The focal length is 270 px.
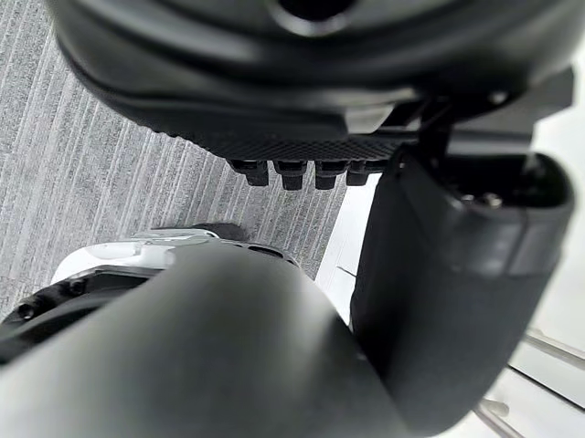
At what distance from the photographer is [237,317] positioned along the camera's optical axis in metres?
0.07

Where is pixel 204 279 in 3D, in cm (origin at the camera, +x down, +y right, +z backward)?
(1.4, -3.0, -8.0)

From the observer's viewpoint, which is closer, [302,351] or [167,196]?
[302,351]

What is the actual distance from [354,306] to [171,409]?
0.05 meters

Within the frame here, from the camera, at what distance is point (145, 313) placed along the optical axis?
6.7cm

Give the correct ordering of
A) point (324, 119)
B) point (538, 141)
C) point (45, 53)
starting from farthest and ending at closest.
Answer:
point (45, 53)
point (538, 141)
point (324, 119)

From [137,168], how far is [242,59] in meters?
0.59

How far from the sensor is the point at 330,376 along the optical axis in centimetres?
6.2

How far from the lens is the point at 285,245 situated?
624 millimetres

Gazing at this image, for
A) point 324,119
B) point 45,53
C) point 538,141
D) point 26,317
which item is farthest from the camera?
point 45,53

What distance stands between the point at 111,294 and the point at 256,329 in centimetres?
14.2

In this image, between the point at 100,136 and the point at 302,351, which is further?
the point at 100,136

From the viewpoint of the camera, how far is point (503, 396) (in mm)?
195

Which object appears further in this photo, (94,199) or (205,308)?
(94,199)

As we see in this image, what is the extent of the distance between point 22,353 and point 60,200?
1.745ft

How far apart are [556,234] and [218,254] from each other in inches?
3.38

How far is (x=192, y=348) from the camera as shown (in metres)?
0.06

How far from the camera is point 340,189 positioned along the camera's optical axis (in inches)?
25.09

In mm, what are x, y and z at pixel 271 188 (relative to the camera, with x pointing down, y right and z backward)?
(-97, -75, -600)

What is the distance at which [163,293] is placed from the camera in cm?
7.4

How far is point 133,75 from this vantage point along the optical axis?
0.159ft

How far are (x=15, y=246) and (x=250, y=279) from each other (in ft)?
2.24

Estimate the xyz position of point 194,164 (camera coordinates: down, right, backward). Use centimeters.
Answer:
(-13.8, -22.8, -55.8)
